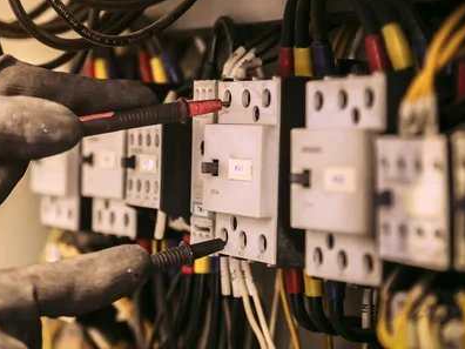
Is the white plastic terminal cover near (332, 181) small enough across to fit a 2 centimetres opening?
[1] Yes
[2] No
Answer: [2] No
